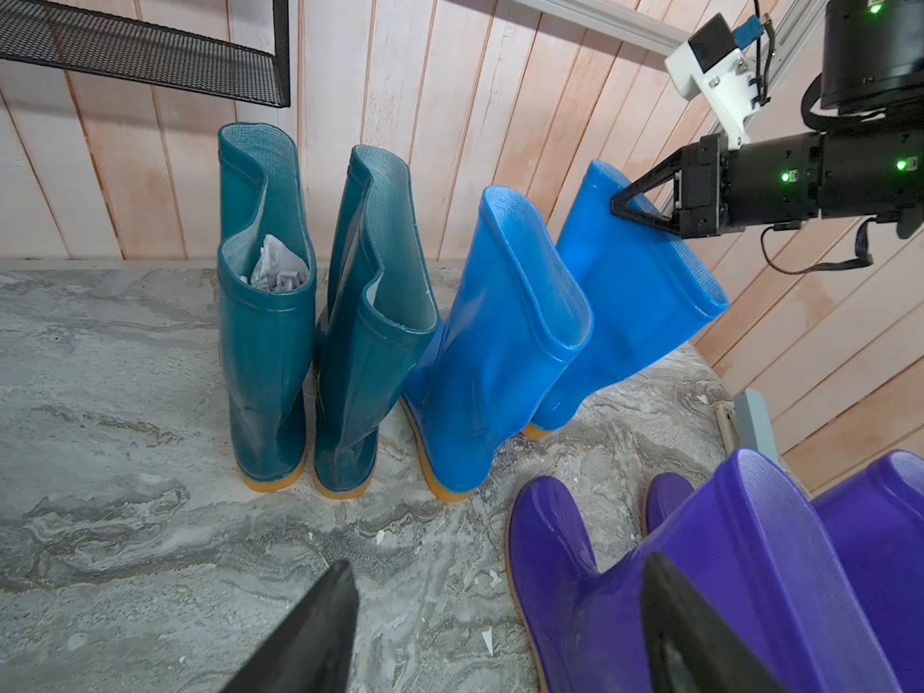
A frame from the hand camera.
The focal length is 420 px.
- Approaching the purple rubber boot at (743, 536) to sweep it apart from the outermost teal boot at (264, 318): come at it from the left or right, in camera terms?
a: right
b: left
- b
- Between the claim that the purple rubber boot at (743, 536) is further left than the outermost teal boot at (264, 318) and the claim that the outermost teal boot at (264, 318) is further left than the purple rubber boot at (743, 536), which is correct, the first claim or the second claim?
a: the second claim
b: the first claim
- a
